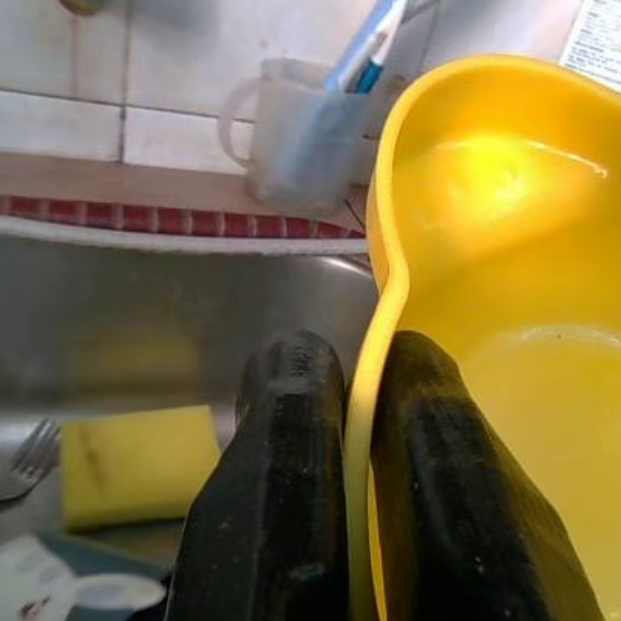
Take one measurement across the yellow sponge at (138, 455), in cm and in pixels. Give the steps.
Actual span: about 6.6 cm
Edges: (134, 414), (145, 520)
Span in pixels = sqrt((145 - 134)^2 + (520 - 414)^2) = 107 px
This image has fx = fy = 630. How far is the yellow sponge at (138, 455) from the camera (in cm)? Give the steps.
Distance = focal length * actual span / span in pixels = 630 * 6.6 / 107 = 38.9 cm
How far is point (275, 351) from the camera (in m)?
0.087
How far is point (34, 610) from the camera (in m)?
0.249
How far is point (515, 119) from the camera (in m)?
0.122
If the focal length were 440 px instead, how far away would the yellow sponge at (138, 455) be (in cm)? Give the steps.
Distance = focal length * actual span / span in pixels = 440 * 6.6 / 107 = 27.1 cm
